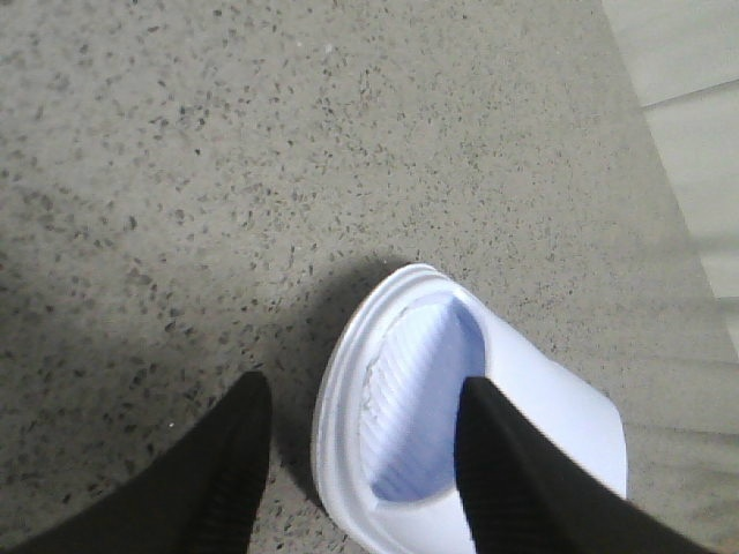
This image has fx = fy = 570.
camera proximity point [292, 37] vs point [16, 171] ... point [16, 171]
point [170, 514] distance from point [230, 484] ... 0.6 in
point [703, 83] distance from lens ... 17.6 in
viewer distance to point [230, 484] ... 3.2 in
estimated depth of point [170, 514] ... 2.6 in
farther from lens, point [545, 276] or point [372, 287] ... point [545, 276]
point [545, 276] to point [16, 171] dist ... 10.2 in
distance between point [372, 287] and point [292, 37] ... 3.6 in
